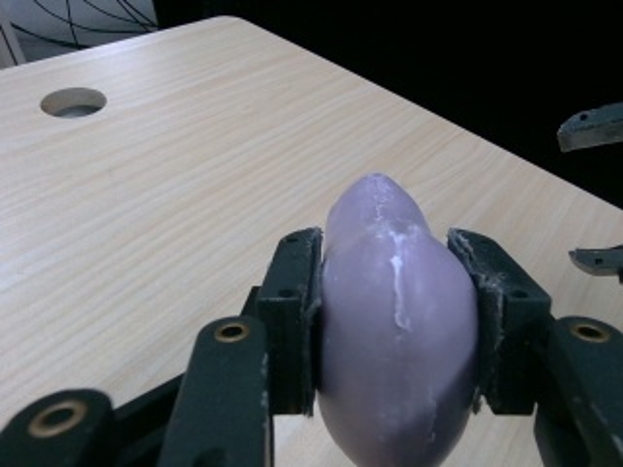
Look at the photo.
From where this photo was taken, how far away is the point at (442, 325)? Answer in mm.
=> about 71 mm
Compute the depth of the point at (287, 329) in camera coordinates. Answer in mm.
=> about 75 mm
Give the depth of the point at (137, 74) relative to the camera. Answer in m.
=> about 0.428 m
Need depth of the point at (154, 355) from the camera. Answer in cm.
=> about 22.9 cm
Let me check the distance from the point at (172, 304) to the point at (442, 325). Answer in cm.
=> about 20.8 cm
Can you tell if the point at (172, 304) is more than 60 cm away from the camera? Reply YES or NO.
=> NO
